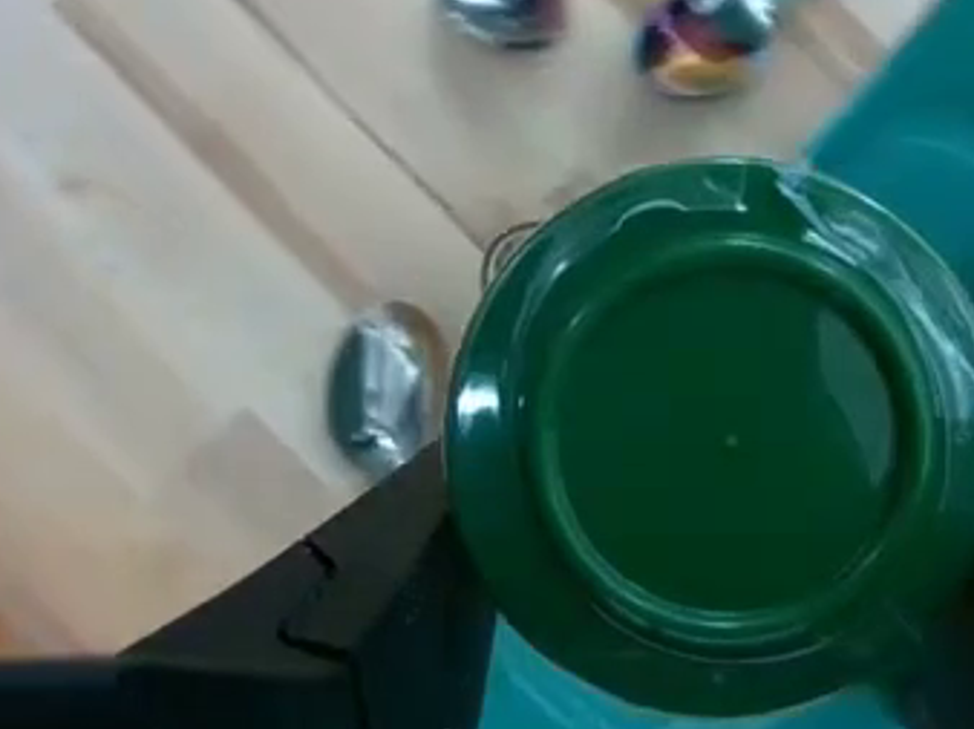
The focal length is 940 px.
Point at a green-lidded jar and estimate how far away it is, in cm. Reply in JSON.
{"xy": [727, 448], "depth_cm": 7.7}
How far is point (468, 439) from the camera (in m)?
0.078
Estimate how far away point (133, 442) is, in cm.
29.3
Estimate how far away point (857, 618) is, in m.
0.076
